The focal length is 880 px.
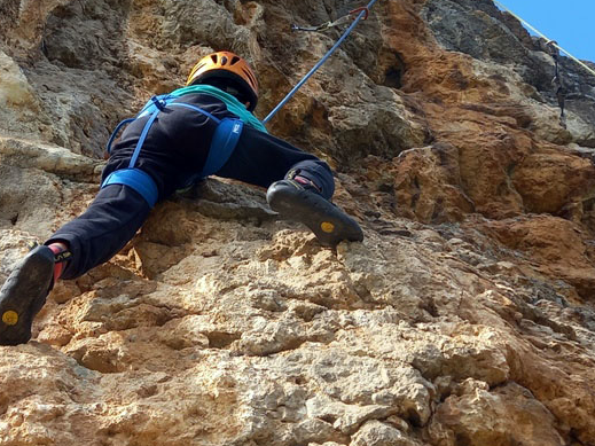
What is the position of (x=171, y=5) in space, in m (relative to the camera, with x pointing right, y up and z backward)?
(-0.81, 1.40, -5.56)

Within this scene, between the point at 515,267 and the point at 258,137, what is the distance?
1.64 metres

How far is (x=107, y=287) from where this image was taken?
10.7 feet

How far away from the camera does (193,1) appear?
221 inches

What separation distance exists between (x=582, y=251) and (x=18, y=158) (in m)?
3.28

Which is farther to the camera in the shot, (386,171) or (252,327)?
(386,171)

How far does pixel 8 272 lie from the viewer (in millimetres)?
3172

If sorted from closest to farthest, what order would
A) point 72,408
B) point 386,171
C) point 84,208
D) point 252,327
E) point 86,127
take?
point 72,408 < point 252,327 < point 84,208 < point 86,127 < point 386,171

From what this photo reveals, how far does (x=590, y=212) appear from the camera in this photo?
226 inches

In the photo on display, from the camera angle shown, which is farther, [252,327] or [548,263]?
[548,263]

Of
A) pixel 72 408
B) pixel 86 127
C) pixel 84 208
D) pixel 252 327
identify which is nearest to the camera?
pixel 72 408

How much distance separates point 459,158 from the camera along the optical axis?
5.69 meters

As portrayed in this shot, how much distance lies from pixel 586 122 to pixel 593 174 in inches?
32.5

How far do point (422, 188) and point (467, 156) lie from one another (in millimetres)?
504

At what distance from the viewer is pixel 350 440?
261 centimetres

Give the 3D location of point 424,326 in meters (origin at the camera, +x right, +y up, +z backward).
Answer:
(0.45, -0.36, -3.20)

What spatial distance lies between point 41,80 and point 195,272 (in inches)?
68.4

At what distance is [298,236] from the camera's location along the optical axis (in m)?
3.57

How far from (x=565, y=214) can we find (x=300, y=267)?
2.85 m

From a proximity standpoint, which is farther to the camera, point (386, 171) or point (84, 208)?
point (386, 171)

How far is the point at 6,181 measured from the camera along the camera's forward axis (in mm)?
3608

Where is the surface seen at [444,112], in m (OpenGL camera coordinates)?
(1.01, 0.77, -6.21)

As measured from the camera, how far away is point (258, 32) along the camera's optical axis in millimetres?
6086
